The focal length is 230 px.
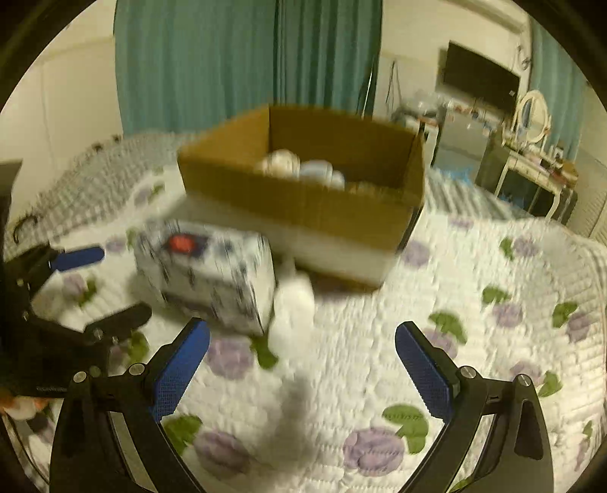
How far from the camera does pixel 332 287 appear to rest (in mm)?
228

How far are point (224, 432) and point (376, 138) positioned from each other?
35.3 centimetres

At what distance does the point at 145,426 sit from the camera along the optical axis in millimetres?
41

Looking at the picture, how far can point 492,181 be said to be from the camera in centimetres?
139.0

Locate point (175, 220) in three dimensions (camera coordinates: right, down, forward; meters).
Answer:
(-0.176, -0.048, 0.288)

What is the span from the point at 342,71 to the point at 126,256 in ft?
7.010

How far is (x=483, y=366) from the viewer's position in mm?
155

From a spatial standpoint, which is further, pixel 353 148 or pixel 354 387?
pixel 353 148

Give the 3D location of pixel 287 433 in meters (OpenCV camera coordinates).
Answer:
(-0.011, 0.124, 0.128)

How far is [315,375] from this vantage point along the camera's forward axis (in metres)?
0.164

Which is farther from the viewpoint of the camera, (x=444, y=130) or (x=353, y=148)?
(x=444, y=130)

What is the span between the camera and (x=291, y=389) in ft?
0.503

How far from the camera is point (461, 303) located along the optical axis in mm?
209

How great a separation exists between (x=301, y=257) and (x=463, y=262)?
0.205 meters

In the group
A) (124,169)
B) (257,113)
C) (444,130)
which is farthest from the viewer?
(444,130)

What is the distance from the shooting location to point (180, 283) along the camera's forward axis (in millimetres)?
151

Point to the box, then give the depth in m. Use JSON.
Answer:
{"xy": [303, 200], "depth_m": 0.163}

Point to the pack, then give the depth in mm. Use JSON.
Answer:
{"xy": [208, 276], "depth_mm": 139}

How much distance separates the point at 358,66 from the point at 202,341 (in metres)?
2.231
